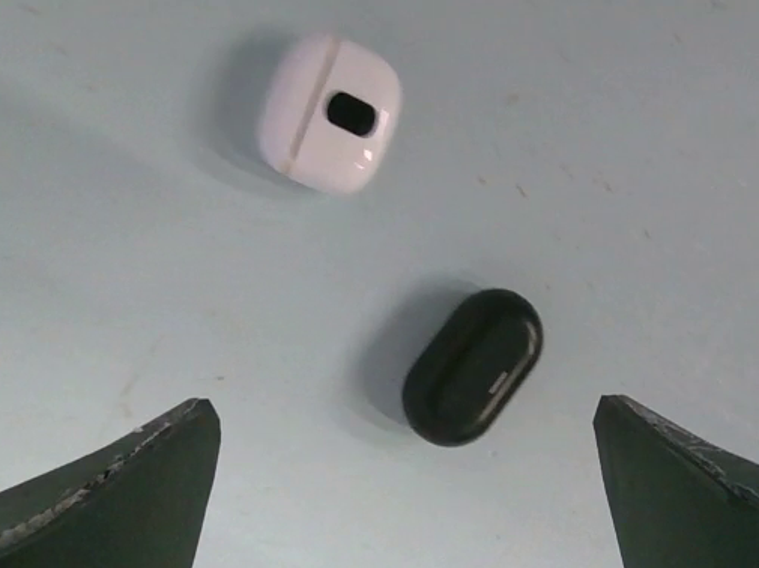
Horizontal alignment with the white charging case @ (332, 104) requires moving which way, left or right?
left
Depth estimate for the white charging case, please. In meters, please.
around 0.23 m
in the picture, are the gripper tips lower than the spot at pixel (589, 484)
no
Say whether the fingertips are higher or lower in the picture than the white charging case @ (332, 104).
lower
